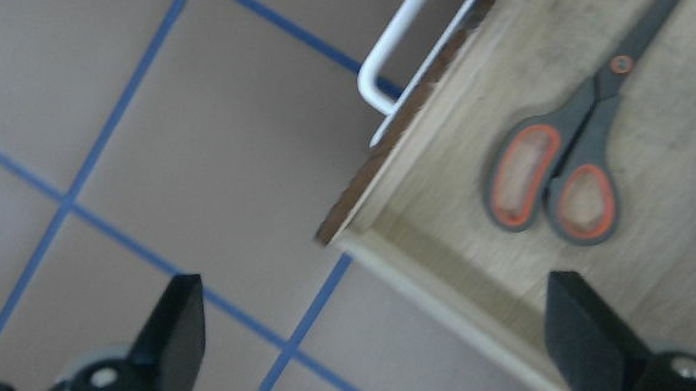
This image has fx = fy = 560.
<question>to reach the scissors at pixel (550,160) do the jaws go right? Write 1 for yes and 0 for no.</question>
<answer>1</answer>
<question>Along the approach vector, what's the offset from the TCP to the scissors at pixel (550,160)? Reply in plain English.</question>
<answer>The approach depth from the fingertips to the scissors at pixel (550,160) is about 187 millimeters.</answer>
